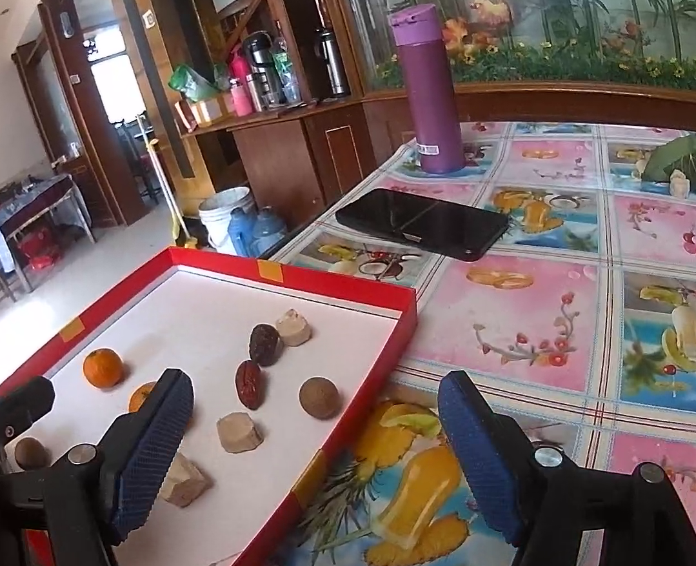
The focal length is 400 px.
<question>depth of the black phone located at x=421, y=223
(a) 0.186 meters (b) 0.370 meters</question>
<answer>(b)</answer>
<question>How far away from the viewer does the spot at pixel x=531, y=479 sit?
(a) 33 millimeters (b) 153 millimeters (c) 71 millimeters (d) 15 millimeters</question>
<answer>(c)</answer>
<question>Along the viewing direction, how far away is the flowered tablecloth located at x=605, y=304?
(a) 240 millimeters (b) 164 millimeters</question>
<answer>(a)</answer>
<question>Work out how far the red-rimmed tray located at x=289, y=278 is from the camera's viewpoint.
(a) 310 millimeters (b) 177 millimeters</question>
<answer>(a)</answer>
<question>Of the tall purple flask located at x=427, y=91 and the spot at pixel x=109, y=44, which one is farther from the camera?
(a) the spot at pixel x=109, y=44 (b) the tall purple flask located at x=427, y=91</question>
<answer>(a)</answer>
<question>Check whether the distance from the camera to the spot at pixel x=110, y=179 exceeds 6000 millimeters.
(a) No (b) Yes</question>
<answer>(a)</answer>
